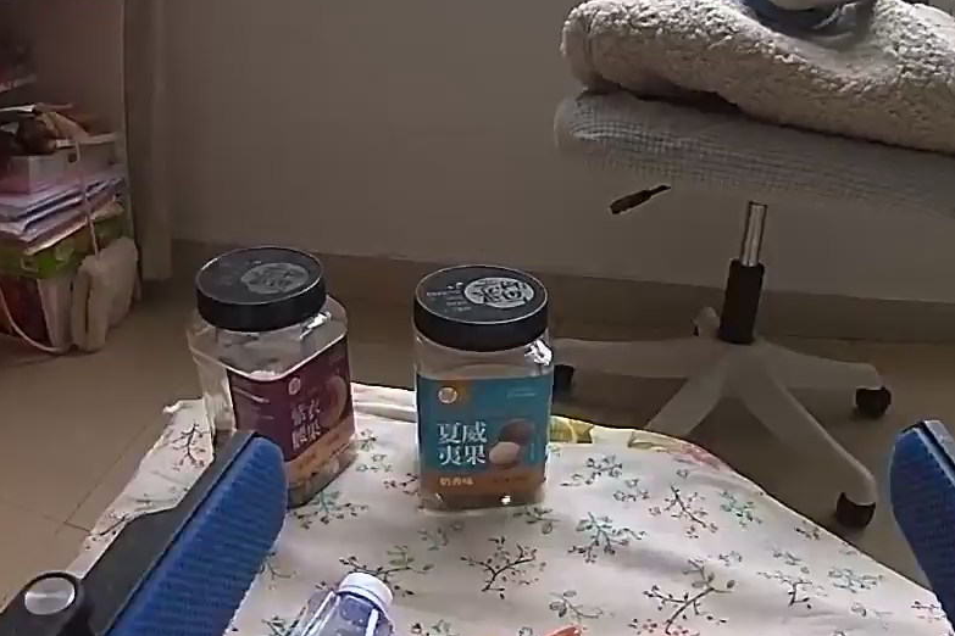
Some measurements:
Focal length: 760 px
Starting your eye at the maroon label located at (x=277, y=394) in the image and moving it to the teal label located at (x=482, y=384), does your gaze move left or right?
Right.
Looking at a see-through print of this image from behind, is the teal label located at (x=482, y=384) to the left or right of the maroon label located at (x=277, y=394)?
Left.
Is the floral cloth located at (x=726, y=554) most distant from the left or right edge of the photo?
Left.
